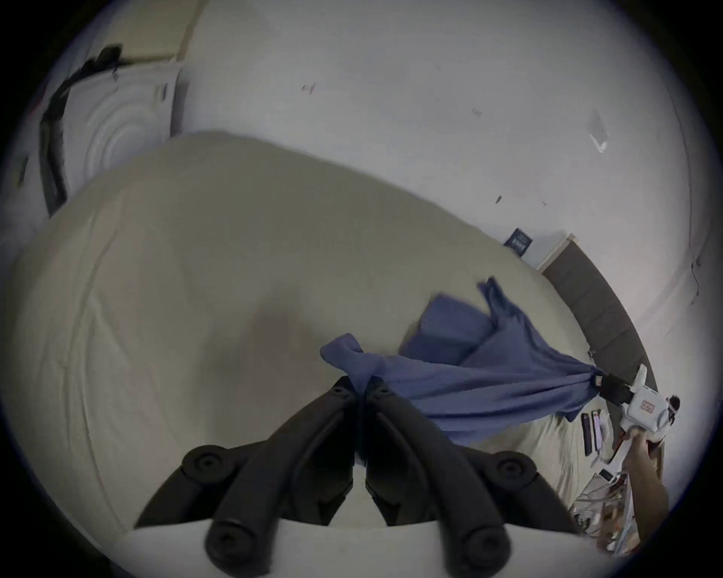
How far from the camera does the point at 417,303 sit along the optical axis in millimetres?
336

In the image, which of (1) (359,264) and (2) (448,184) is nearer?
(1) (359,264)

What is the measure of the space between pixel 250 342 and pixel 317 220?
0.267 meters

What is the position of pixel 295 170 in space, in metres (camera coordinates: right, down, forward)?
(-0.189, -0.342, 0.530)

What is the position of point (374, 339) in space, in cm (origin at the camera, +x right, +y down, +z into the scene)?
(1.5, 6.1, 25.6)

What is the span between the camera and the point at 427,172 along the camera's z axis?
80.1 cm

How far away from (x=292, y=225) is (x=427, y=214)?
51.7cm

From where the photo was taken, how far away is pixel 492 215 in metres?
0.914

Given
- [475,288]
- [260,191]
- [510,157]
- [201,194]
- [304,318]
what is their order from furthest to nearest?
[510,157] > [475,288] > [260,191] > [201,194] > [304,318]

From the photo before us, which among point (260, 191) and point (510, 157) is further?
point (510, 157)

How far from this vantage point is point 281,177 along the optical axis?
0.462 meters

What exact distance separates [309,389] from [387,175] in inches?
34.59

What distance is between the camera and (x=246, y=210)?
32.3cm

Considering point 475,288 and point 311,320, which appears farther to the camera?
point 475,288

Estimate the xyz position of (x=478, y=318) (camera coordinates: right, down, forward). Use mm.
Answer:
(220, 54, 364)

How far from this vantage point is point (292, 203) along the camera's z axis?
0.395 m

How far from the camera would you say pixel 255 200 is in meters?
0.354

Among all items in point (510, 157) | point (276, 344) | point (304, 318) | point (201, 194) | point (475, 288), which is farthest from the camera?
point (510, 157)

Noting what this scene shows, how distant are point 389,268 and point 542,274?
1.261 metres

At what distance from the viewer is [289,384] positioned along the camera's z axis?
18.2 cm

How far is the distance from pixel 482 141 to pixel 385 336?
0.923 m

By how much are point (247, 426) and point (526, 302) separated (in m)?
0.791

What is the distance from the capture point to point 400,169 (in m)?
0.800
